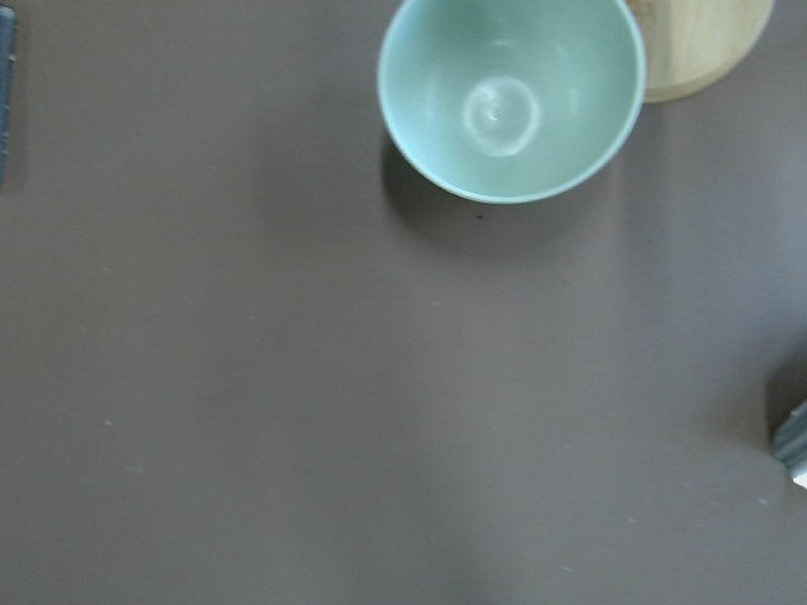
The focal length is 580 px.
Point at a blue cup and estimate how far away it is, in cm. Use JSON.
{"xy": [511, 97], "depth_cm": 32.7}
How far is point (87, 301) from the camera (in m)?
0.363
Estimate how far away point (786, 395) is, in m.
0.335
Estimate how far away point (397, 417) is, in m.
0.351
